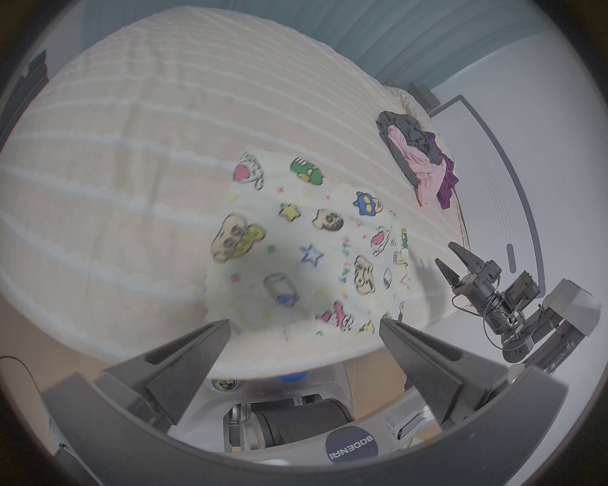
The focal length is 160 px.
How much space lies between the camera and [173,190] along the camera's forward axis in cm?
14.5

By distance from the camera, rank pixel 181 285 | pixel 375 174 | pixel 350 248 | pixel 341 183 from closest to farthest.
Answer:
1. pixel 181 285
2. pixel 350 248
3. pixel 341 183
4. pixel 375 174

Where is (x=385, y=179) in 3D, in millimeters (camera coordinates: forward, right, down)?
(362, 202, -158)

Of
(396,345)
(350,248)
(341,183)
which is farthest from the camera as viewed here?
(341,183)

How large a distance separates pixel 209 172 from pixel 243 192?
0.191ft

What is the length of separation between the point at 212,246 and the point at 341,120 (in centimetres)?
39.8

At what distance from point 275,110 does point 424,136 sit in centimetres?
55.8

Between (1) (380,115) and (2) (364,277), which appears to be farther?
(1) (380,115)

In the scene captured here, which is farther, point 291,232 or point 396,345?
point 291,232

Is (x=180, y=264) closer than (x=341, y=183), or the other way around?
(x=180, y=264)

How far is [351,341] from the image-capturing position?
213 millimetres

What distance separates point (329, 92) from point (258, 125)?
0.310 m

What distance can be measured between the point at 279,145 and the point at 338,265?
0.196 m

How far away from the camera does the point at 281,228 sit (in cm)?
16.5

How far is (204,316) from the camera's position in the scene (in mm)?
137

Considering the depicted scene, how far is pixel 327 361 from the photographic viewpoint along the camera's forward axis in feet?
0.640

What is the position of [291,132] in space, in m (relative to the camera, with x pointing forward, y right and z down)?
(0.246, -0.021, -0.189)

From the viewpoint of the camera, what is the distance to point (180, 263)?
136 millimetres

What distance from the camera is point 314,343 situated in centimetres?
18.6

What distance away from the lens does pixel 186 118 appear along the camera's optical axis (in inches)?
6.45

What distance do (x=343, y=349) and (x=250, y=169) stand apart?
0.872ft

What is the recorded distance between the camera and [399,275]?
0.826 ft

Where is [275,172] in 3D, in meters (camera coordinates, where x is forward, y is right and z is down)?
(0.181, -0.033, -0.082)
